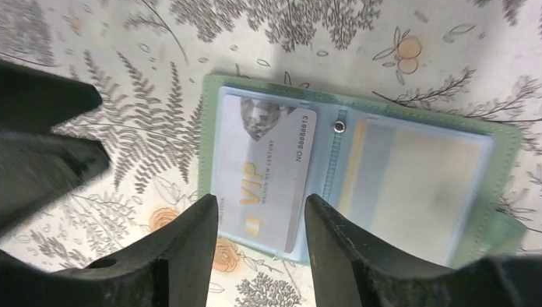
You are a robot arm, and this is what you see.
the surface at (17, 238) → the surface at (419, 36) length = 38.3 cm
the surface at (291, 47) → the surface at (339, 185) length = 7.8 cm
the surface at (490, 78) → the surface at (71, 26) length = 25.2 cm
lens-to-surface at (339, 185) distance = 18.4 cm
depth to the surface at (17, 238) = 32.1 cm
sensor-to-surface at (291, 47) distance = 17.8 cm
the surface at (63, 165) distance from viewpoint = 12.2 cm
